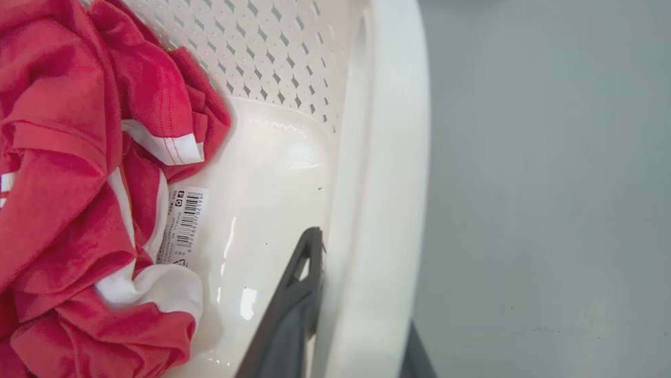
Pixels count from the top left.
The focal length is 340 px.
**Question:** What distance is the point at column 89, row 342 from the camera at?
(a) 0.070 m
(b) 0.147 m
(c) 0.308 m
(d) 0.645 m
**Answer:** (b) 0.147 m

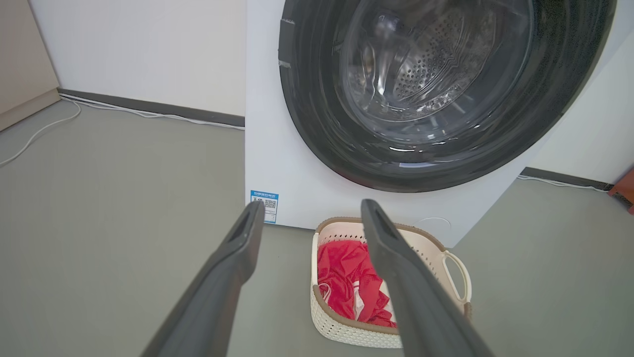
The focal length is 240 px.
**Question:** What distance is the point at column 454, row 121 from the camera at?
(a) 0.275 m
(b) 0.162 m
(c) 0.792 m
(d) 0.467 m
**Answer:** (d) 0.467 m

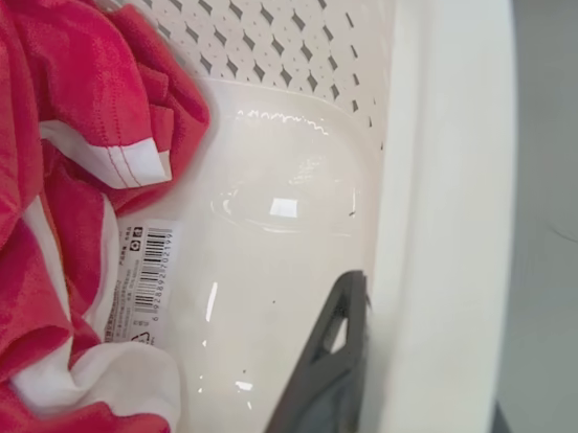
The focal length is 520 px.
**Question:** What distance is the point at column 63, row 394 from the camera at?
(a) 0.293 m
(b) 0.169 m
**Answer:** (b) 0.169 m

